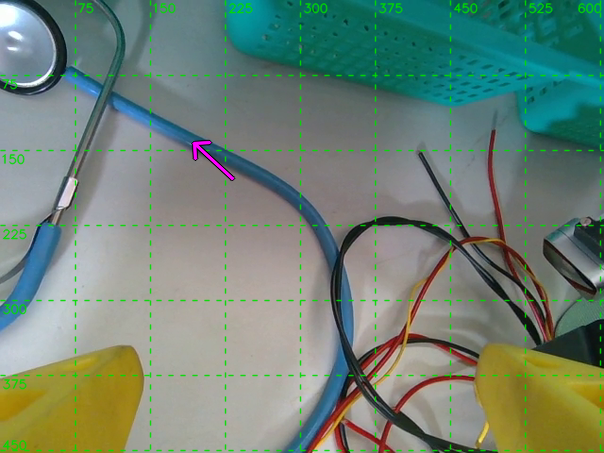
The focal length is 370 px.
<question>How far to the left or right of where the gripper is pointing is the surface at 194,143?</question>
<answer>0.066 meters left.</answer>
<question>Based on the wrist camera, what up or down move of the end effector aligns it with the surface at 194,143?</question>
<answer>You need 0.021 meters up.</answer>
